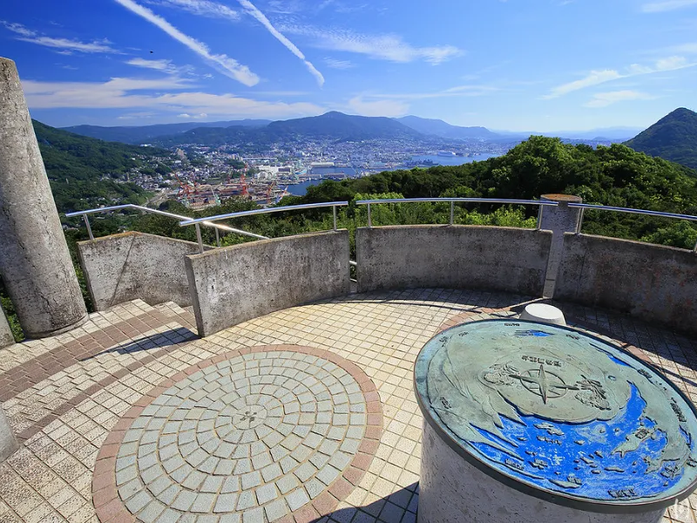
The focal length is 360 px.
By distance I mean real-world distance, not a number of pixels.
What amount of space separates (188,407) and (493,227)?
5.03 metres

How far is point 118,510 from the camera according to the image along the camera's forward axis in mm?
2913

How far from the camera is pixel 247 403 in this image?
3926 millimetres

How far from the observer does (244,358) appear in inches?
185

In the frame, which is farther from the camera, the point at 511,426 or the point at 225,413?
the point at 225,413

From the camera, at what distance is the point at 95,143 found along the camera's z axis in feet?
236

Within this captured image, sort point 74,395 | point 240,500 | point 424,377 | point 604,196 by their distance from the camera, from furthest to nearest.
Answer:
point 604,196 → point 74,395 → point 240,500 → point 424,377

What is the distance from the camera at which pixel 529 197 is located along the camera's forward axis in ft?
72.8

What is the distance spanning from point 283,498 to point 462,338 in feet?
6.23

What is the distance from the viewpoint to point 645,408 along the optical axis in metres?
2.09

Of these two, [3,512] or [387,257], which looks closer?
[3,512]

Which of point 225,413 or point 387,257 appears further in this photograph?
point 387,257

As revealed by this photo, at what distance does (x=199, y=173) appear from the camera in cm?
6751

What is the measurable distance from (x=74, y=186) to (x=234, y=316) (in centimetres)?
4281

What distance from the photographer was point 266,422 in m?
3.65

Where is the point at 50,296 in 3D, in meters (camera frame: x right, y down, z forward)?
(-4.19, 0.50, 5.30)

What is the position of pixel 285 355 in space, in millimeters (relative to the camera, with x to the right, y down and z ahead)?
(-806, 1208, 4734)

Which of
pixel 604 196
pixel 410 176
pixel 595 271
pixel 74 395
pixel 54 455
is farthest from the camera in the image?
pixel 410 176

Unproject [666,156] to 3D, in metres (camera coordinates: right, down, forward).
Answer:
(65.28, -21.51, 71.79)

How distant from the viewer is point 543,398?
2149 mm

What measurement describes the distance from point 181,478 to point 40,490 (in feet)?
3.78

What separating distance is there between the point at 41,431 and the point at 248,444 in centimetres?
212

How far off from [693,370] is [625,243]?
180 centimetres
